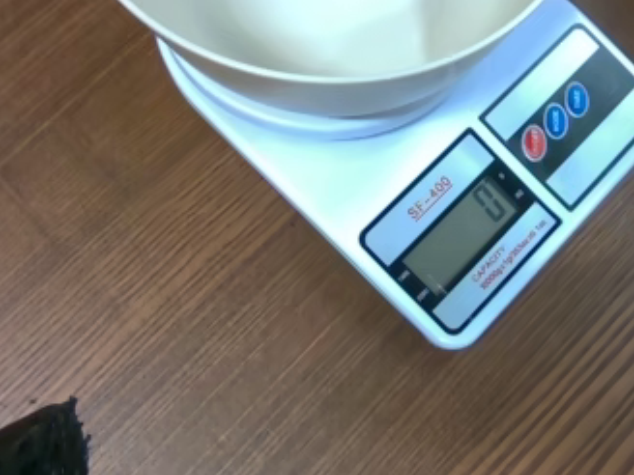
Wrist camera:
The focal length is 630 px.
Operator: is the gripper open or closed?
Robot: can't tell from this view
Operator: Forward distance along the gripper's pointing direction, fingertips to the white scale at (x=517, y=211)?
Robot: approx. 16 cm
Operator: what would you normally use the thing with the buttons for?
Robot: weighing food or ingredients
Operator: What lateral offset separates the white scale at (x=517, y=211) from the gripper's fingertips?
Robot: right: 5 cm
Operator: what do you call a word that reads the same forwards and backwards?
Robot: it's called a palindrome.
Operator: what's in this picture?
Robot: a white digital kitchen scale with a pale bowl on top sits on a brown wood-grain surface, with a bit of something black at the lower left edge.
